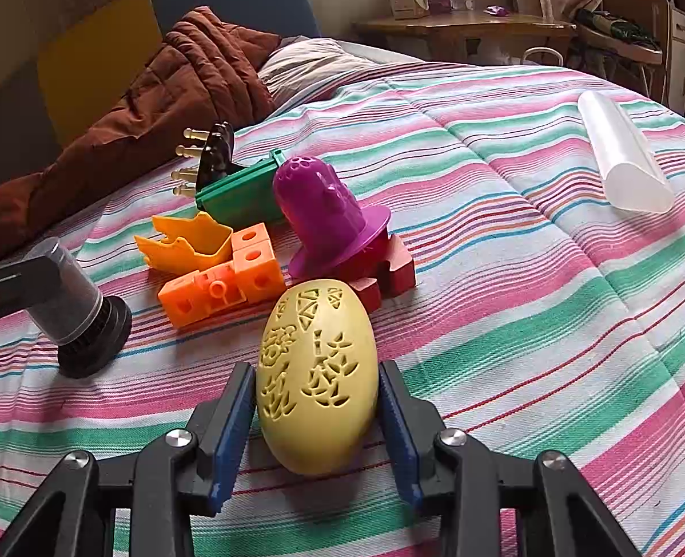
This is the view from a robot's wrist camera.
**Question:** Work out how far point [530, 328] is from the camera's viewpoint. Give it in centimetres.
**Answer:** 12

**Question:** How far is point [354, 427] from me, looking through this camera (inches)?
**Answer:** 4

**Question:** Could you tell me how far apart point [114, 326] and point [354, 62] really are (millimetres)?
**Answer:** 448

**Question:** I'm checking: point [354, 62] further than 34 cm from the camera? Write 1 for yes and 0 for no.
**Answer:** 1

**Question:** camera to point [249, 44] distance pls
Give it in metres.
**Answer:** 0.48

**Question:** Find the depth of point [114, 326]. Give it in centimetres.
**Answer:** 16

